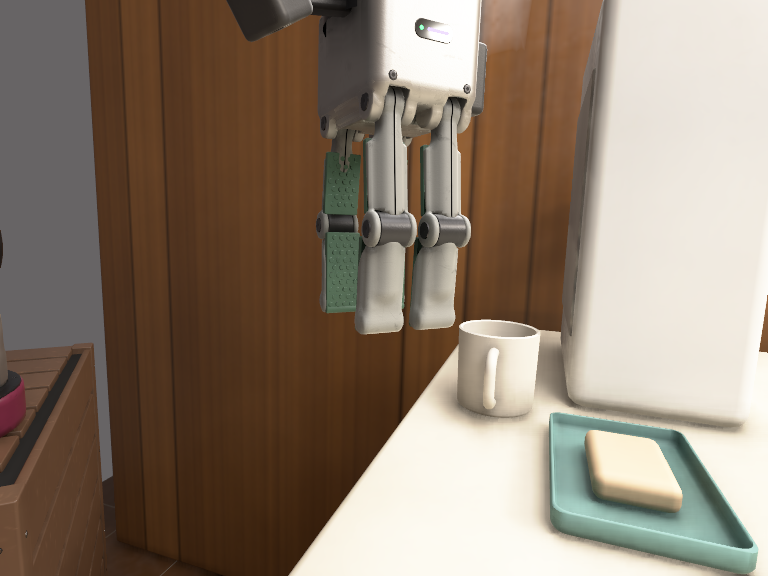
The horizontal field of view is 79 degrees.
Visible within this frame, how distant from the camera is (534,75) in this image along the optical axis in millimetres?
947

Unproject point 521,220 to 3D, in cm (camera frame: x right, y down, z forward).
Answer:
(29.4, -14.4, 99.2)

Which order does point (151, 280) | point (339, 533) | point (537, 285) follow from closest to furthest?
1. point (339, 533)
2. point (537, 285)
3. point (151, 280)

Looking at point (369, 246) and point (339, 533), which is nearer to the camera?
point (369, 246)

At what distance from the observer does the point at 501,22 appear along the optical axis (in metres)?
0.955

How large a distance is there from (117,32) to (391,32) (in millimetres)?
1438

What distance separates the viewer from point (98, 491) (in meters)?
0.809

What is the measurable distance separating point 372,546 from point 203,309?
1.121 metres

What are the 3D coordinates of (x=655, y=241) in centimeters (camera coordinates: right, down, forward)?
(28.4, -4.9, 48.5)

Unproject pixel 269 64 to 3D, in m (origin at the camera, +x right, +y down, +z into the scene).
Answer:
(-0.281, -0.548, 1.137)

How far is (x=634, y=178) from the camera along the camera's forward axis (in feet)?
1.587

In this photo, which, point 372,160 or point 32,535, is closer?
point 372,160

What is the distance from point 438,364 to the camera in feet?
3.588

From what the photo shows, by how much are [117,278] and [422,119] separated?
1427 mm

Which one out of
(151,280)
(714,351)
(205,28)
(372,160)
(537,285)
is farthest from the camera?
(151,280)

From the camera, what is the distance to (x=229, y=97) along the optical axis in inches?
46.67

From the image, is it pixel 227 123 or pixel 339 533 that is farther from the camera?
pixel 227 123

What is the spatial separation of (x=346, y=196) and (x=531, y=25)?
886 mm

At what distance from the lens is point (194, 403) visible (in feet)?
4.438

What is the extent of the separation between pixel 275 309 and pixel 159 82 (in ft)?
2.263

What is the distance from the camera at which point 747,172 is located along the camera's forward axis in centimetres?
45.2

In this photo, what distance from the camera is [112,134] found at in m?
1.325

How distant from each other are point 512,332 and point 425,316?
364mm
